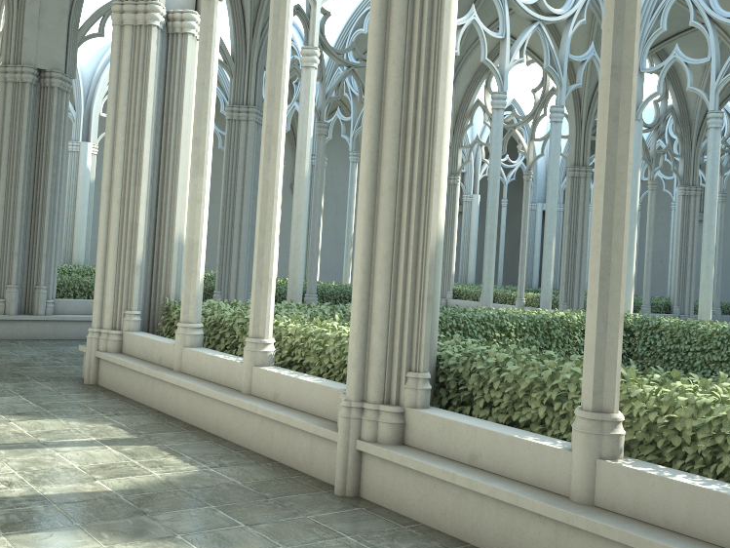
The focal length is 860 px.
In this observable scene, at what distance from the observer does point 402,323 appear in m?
5.42

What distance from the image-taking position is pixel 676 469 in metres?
4.31

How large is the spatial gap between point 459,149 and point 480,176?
645cm

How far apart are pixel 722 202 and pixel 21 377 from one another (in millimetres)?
20912

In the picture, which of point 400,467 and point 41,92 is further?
point 41,92

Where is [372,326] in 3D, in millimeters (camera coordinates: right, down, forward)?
(49, 327, 5447)

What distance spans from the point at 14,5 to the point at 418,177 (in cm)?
980

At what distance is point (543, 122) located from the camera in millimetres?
34560

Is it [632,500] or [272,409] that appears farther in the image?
[272,409]

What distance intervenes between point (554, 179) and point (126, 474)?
935 centimetres

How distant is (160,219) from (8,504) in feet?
16.1

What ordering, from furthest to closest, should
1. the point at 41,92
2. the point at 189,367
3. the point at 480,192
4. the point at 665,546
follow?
the point at 480,192 → the point at 41,92 → the point at 189,367 → the point at 665,546

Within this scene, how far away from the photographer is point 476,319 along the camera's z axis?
36.0ft

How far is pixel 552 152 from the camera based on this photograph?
43.8 ft

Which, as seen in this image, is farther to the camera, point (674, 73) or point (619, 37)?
point (674, 73)

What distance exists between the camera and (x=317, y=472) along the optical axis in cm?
583

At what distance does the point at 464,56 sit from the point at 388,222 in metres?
13.3

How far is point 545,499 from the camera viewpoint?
429 cm

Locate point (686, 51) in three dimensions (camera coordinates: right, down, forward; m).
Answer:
(8.27, -5.72, 22.14)

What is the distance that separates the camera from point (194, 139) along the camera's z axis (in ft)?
26.0

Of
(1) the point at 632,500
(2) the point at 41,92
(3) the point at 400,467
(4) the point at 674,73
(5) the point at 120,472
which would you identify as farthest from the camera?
(4) the point at 674,73

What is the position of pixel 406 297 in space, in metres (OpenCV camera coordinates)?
(0.26, 0.15, 5.41)

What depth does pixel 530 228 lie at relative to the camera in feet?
106
